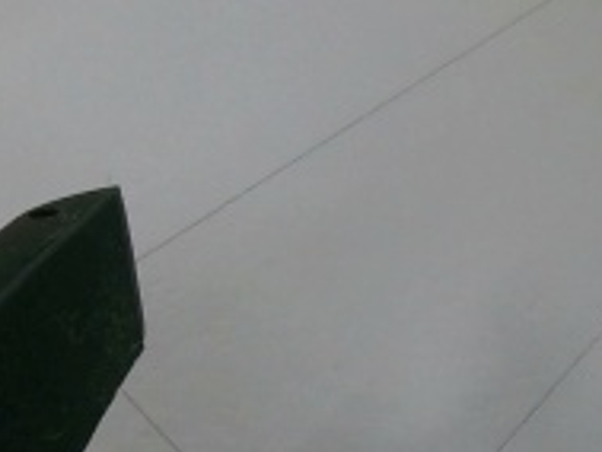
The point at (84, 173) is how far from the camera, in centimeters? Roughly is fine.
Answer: about 19 centimeters
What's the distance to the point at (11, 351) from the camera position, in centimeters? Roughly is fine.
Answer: about 7 centimeters
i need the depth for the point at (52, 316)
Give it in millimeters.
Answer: about 73 millimeters
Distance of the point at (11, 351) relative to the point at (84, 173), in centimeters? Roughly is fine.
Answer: about 13 centimeters
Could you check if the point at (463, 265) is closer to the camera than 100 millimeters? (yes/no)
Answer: no
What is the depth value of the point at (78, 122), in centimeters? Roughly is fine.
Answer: about 20 centimeters
